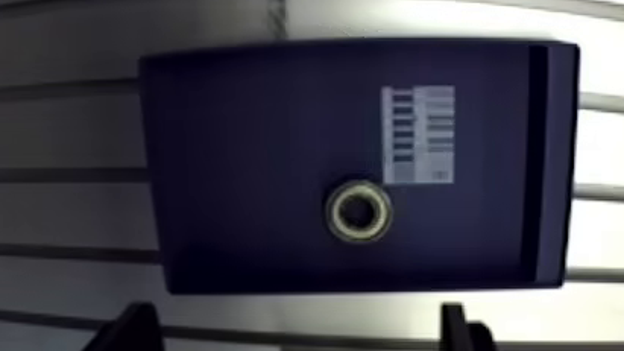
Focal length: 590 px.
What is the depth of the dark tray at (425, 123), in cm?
30.0
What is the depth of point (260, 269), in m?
0.314
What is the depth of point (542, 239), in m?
0.288
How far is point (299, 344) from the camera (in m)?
0.343
